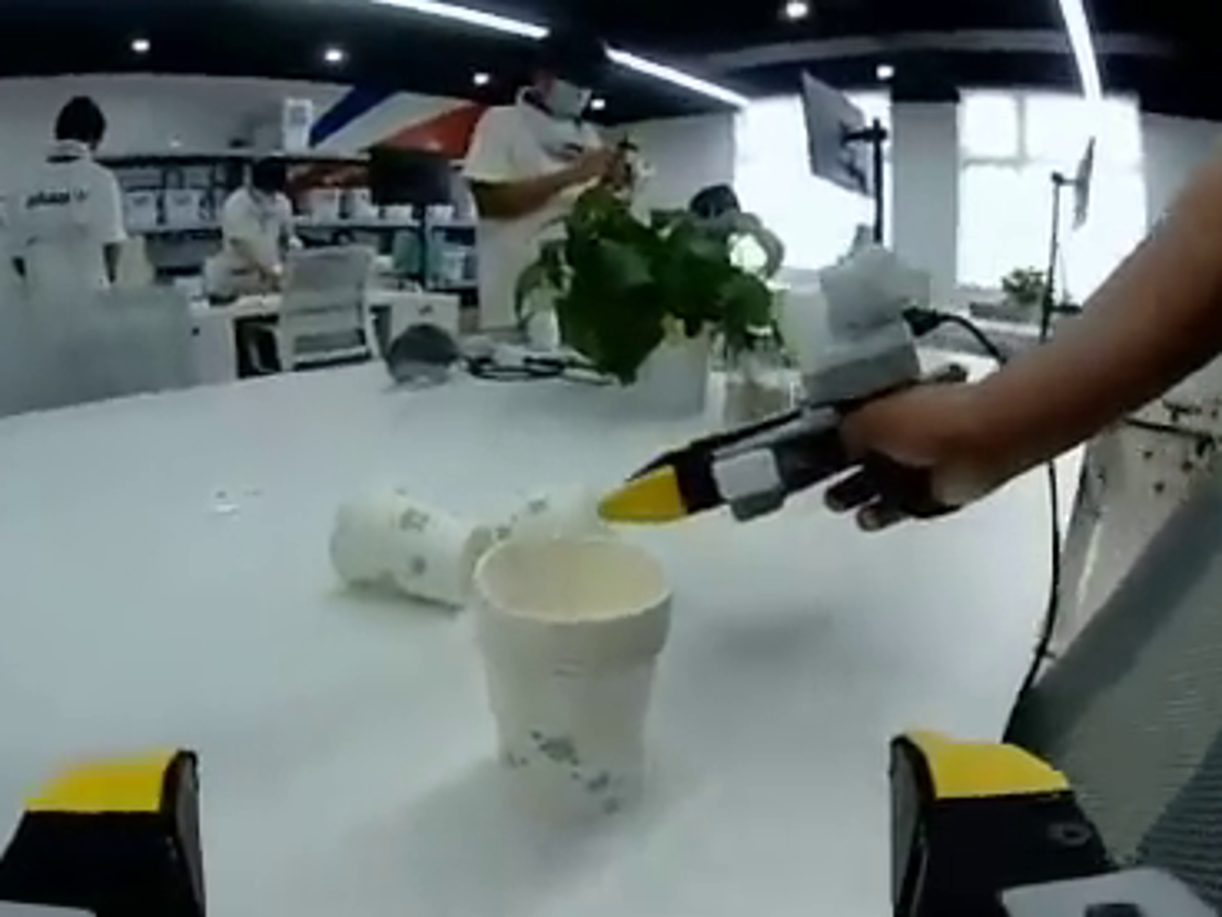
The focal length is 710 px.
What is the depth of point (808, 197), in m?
5.364
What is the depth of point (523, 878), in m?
0.223
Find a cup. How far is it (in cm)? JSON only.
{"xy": [572, 725], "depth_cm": 23.5}
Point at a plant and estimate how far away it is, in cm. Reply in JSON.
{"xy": [625, 277], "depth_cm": 84.3}
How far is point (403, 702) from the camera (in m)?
0.334
